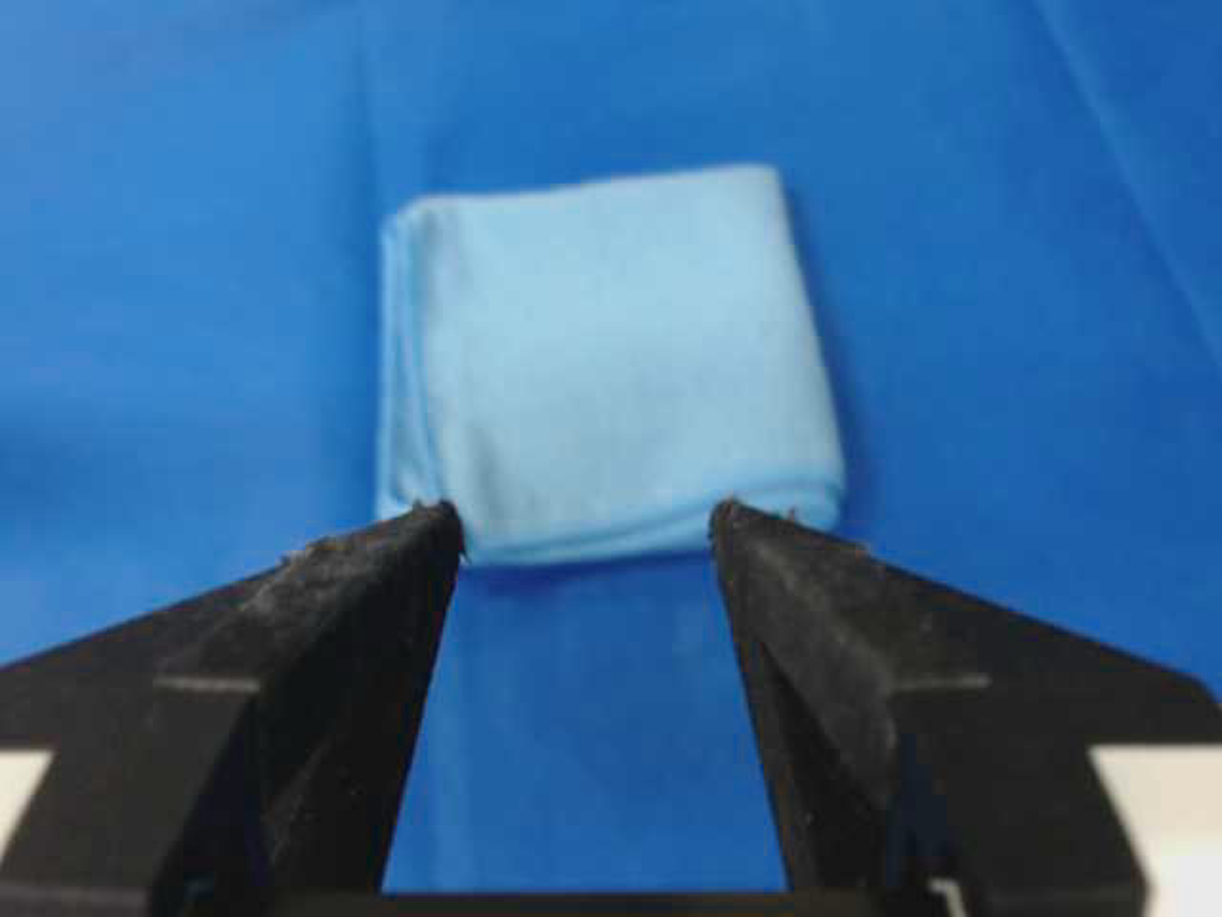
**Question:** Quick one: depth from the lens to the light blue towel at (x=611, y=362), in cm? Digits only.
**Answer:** 41.4

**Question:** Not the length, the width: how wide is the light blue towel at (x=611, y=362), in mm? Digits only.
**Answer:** 149

